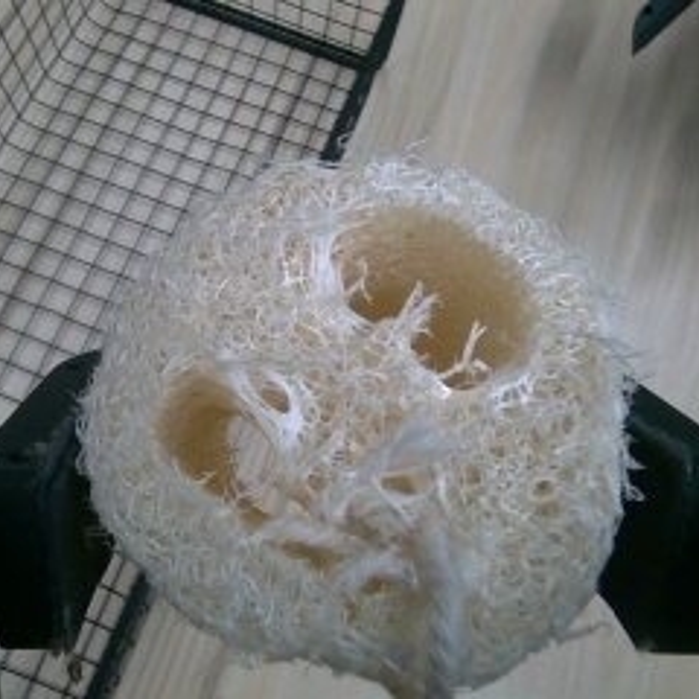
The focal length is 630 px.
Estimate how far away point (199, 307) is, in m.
0.071
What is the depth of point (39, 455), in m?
0.070
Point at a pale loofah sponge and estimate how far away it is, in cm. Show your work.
Pixel: (353, 435)
Edges: (107, 350), (621, 481)
Size in the image = √((621 − 107)² + (481 − 350)²) = 530 px
True size ≈ 5.9 cm
Depth = focal length × true size ÷ size in the image = 630 × 5.9 ÷ 530 = 7.0 cm
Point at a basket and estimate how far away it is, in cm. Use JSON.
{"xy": [74, 112], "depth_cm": 29.6}
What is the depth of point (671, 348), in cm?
27.8
